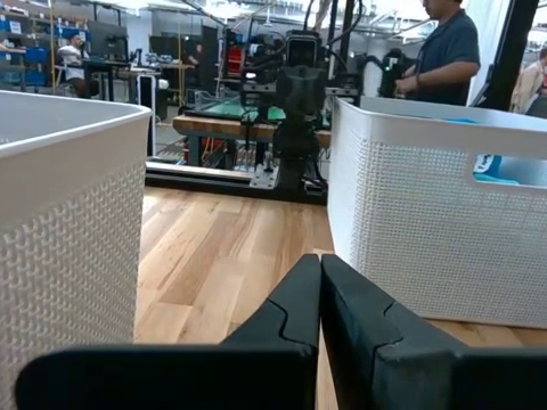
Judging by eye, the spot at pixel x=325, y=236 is 607 mm from the camera.
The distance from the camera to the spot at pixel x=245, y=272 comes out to 476 mm.
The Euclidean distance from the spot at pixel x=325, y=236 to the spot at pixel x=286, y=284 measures 532 mm.
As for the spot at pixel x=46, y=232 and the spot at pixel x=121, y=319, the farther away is the spot at pixel x=121, y=319.
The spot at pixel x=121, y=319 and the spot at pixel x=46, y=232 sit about 106 mm from each other.
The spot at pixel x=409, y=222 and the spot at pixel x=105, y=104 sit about 281 mm from each other.
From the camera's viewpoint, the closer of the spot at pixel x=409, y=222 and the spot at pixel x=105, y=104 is the spot at pixel x=105, y=104.
